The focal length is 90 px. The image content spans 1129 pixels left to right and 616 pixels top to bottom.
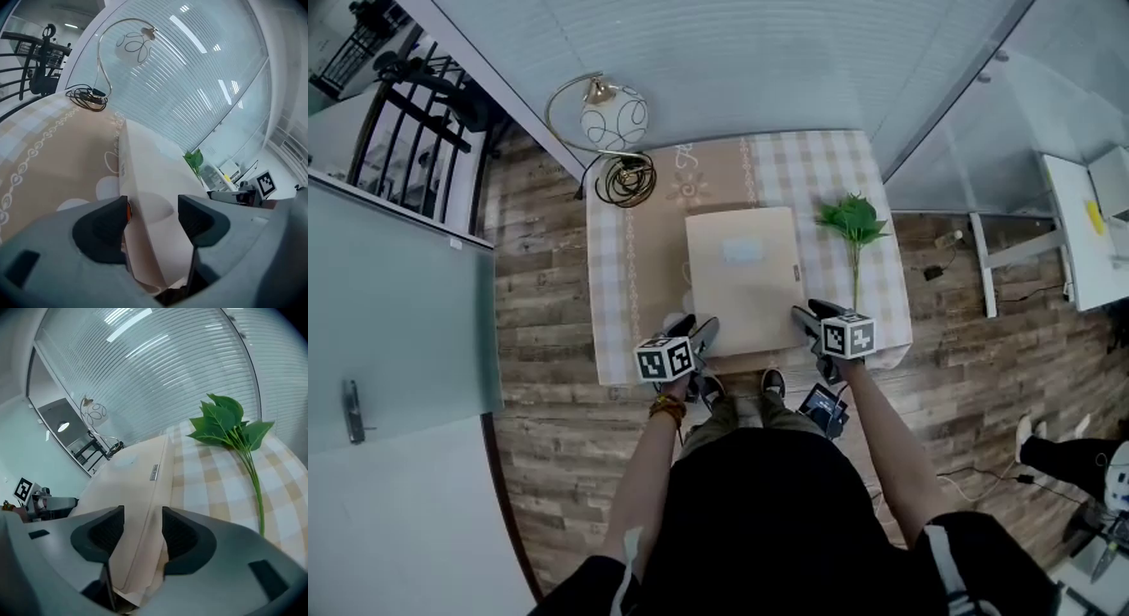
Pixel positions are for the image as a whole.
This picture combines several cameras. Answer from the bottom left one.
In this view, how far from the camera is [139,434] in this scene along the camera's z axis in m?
0.596

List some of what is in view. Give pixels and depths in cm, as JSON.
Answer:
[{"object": "box", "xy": [133, 482], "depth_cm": 14.2}]

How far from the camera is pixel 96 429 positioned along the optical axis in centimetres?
62.4

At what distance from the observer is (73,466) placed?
3.774 feet

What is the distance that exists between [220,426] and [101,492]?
282 millimetres

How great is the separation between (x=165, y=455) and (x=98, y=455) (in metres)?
2.418

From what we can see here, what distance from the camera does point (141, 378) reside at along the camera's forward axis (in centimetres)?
37.9

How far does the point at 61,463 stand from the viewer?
97.5 centimetres

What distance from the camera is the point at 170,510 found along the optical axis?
87 millimetres

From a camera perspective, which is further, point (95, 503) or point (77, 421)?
point (77, 421)

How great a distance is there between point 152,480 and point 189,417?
0.476 meters

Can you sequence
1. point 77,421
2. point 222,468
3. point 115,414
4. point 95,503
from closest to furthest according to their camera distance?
point 95,503 → point 222,468 → point 115,414 → point 77,421

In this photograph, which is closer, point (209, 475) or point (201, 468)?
point (209, 475)

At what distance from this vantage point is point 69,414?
1789 millimetres

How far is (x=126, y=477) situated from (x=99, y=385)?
0.645 m

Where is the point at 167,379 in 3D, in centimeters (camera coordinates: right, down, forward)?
(8.0, -41.1, 36.8)

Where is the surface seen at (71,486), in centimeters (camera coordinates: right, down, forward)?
(-132.1, 40.8, 108.3)

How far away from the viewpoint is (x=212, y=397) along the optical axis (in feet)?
0.568
